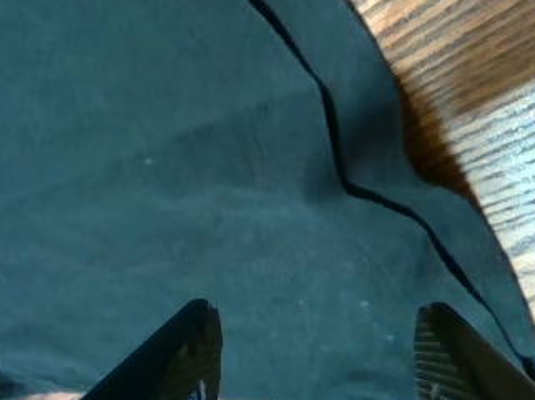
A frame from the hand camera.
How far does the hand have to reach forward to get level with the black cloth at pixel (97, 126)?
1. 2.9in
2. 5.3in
1. 2.9in
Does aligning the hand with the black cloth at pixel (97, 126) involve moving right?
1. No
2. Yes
1. No
